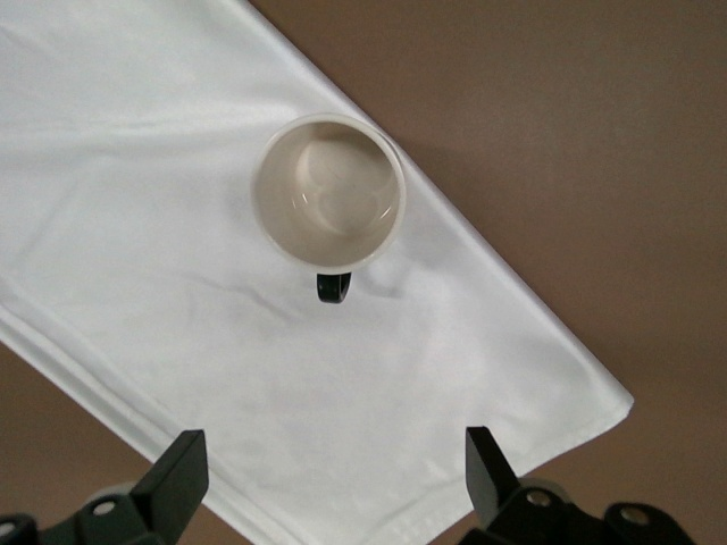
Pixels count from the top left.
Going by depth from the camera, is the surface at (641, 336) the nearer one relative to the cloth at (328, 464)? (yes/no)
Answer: yes
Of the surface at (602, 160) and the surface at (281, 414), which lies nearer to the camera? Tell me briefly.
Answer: the surface at (602, 160)
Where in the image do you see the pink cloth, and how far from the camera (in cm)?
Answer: The camera can't see the pink cloth from here.
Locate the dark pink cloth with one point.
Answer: The camera can't see the dark pink cloth from here.
